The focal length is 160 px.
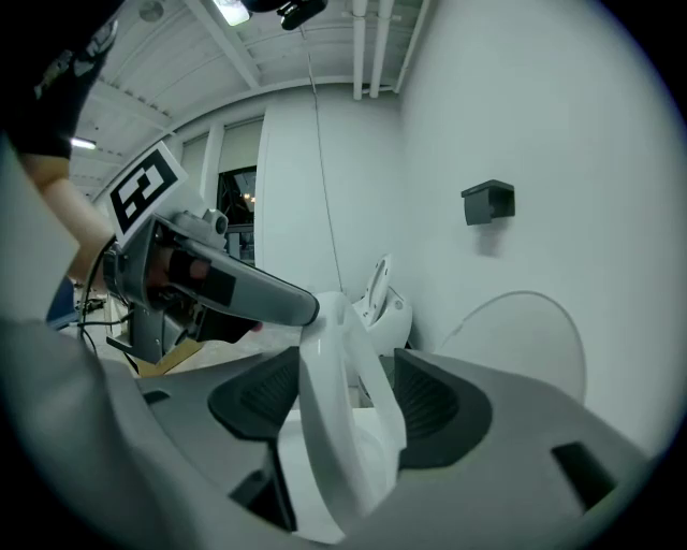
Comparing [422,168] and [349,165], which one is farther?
[349,165]

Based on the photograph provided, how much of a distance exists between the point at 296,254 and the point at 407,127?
1.693m

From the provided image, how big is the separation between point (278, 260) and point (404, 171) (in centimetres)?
159.0

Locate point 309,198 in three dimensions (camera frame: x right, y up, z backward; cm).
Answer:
(-34.5, 72.2, -152.8)

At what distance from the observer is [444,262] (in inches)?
32.37

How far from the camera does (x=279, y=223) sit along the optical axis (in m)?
1.579

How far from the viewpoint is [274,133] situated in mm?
1416

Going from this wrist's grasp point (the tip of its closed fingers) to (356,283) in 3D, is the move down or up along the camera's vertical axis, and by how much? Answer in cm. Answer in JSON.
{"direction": "down", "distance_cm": 7.8}

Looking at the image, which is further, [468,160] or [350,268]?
[350,268]

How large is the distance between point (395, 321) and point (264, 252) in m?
1.466

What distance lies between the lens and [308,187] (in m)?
1.510

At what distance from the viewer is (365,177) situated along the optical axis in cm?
146.8

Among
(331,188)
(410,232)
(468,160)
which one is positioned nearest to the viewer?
(468,160)

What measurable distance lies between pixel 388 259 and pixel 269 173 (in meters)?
1.551

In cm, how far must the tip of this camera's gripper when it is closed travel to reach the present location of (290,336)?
157.7

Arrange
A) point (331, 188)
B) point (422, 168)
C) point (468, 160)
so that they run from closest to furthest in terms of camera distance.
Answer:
point (468, 160), point (422, 168), point (331, 188)

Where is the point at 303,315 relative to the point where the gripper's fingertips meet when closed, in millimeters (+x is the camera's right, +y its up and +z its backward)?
(-23, 20, -9)

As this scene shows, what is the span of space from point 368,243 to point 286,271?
0.903 metres

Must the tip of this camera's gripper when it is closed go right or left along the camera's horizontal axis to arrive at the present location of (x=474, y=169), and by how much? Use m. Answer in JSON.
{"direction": "right", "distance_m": 0.573}

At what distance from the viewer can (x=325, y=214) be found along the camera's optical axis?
1547mm

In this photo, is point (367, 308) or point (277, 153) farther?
point (277, 153)

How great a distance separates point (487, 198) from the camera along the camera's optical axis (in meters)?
0.386

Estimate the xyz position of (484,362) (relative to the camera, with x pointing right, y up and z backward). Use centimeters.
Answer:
(26.0, -17.1, -21.9)

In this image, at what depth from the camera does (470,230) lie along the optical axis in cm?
60.1

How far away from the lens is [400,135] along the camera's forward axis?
53.80 inches

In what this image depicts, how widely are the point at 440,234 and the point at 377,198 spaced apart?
2.739 ft

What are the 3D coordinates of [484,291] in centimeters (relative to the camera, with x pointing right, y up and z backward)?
(55.1, -8.4, -51.7)
